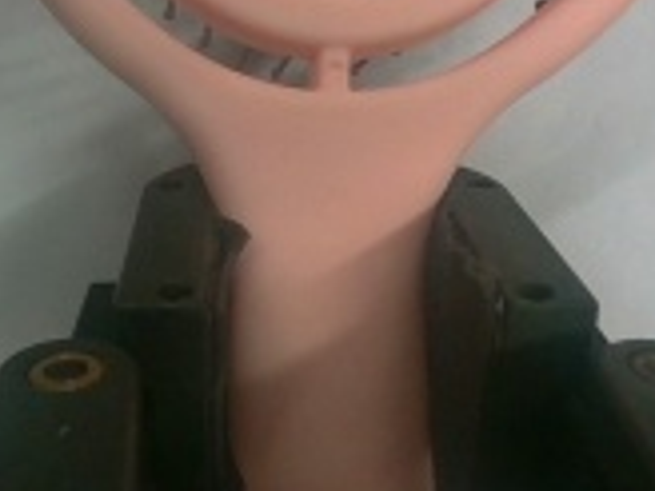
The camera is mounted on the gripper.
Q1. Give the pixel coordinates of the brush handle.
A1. (329, 389)

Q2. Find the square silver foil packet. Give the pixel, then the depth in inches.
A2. no square silver foil packet in view

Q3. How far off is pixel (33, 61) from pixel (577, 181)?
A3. 3.0 in

